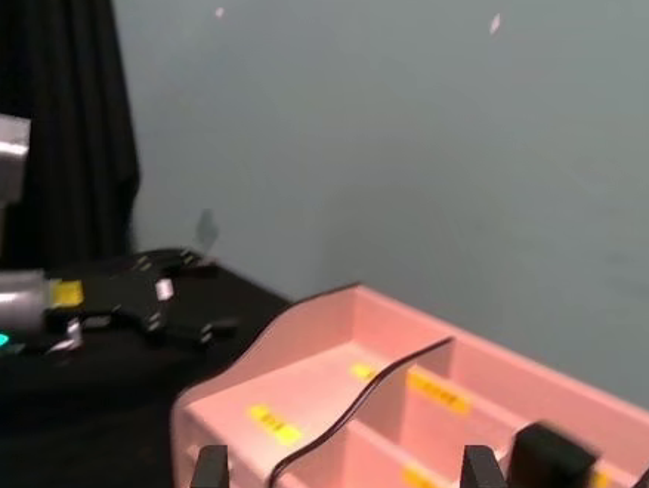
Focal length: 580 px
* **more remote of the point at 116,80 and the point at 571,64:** The point at 116,80
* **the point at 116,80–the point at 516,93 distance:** 758 millimeters
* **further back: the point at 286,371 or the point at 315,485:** The point at 286,371
